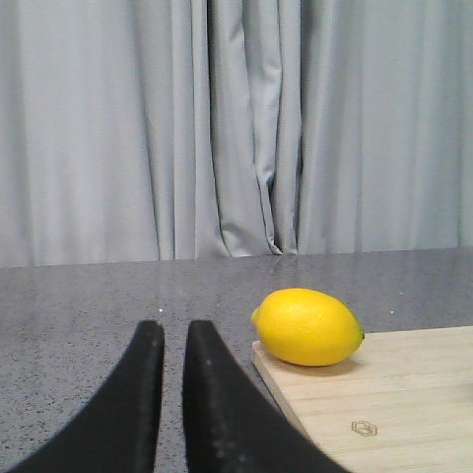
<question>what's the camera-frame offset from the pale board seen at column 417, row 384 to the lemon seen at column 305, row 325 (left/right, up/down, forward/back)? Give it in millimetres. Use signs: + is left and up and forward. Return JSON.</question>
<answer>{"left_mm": 90, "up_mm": 48, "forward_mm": -3}</answer>
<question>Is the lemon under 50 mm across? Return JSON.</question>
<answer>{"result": false}</answer>
